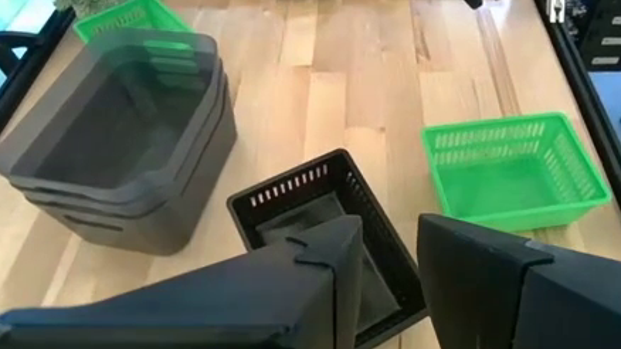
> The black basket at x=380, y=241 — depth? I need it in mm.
410 mm, roughly.
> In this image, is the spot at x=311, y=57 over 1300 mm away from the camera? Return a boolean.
false
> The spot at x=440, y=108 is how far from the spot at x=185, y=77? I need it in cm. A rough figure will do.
The distance is about 31 cm.
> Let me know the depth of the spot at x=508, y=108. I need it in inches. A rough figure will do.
About 22 in from the camera.
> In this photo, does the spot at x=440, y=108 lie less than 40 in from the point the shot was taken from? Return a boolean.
true
